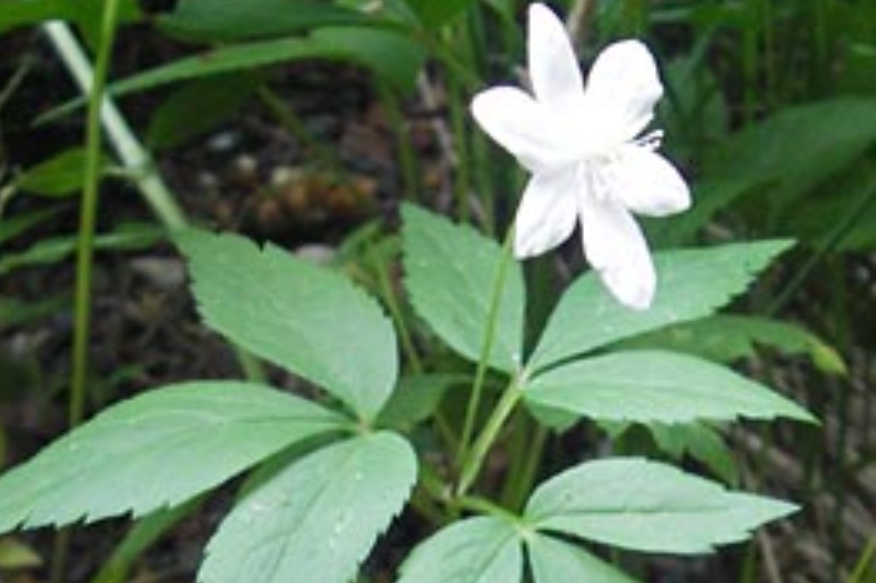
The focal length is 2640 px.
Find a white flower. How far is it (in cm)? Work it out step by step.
Location: (587, 154)
Endpoints: (541, 4), (634, 308)
Apparent size = √((634 - 541)² + (308 - 4)²) = 318 px
True size ≈ 3.3 cm
Depth = focal length × true size / apparent size = 2640 × 3.3 / 318 = 27.4 cm
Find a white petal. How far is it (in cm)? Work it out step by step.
Location: (617, 251)
Endpoints: (587, 191), (644, 308)
Apparent size = √((644 - 587)² + (308 - 191)²) = 130 px
True size ≈ 1.3 cm
Depth = focal length × true size / apparent size = 2640 × 1.3 / 130 = 26.4 cm
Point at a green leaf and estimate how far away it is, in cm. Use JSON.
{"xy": [141, 458], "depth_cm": 27.1}
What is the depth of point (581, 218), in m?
0.28
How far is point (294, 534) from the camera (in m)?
0.26
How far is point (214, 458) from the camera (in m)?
0.27
